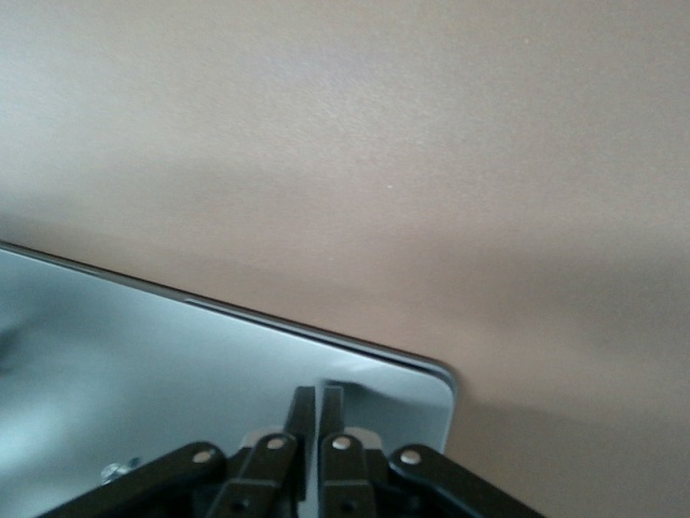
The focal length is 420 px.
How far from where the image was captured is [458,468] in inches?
4.12

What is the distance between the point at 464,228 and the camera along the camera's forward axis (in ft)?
0.528

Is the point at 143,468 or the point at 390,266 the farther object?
the point at 390,266

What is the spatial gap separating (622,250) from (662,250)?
0.012m

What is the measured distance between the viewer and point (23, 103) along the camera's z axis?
216mm

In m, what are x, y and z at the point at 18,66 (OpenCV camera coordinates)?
(-0.169, -0.100, 0.213)

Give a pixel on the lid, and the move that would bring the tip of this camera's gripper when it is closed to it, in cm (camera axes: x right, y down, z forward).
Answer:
(140,346), offset (-9.3, -1.7, 4.3)

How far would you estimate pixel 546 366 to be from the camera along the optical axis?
159mm

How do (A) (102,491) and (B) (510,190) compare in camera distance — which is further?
(B) (510,190)

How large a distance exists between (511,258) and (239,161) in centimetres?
12.1

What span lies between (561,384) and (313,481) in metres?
0.105

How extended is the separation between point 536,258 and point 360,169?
7.6 cm

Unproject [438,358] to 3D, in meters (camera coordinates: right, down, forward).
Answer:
(0.037, 0.040, 0.171)

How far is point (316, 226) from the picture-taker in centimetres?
17.8

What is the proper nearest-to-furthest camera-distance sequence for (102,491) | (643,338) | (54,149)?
(102,491)
(643,338)
(54,149)

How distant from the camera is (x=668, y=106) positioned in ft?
0.448

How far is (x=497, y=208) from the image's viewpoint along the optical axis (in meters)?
0.157

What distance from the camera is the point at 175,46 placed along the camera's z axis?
0.186 metres
